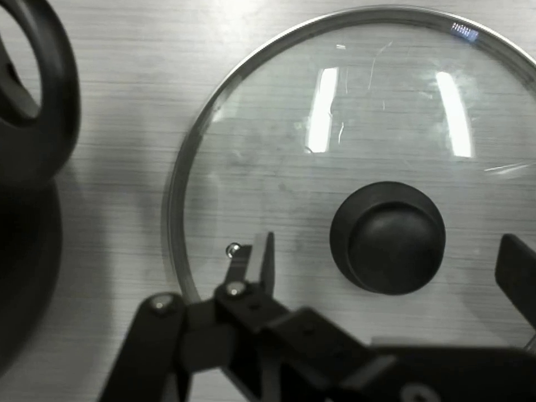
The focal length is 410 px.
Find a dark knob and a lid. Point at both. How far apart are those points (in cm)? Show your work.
Dark knob: pixel (387, 232), depth ≈ 20.2 cm
Lid: pixel (385, 144), depth ≈ 24.6 cm
Difference in the image plane ≈ 5.0 cm
Depth difference = 24.6 − 20.2 = 4.4 cm
Total distance = √(difference in the image plane² + depth difference²) = √(5.0² + 4.4²) = 6.7 cm
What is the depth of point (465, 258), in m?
0.254
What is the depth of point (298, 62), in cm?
24.1
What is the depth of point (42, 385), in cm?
27.7
